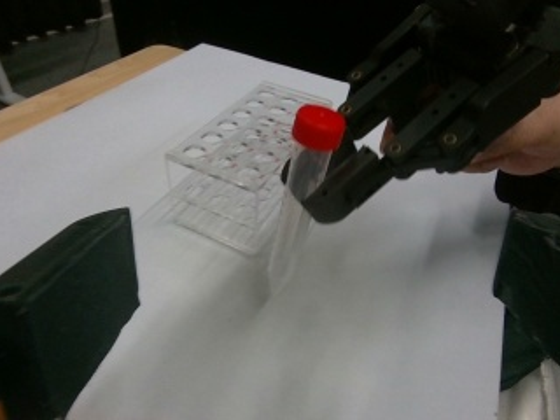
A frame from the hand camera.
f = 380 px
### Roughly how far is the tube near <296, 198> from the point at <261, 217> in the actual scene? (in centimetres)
16.3 centimetres

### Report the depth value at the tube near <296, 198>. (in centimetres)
17.8 centimetres

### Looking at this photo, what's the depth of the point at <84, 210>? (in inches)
13.2 inches

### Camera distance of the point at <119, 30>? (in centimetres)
140.3 centimetres

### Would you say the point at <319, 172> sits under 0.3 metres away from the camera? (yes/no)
Yes

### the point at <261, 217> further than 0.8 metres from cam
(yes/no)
No

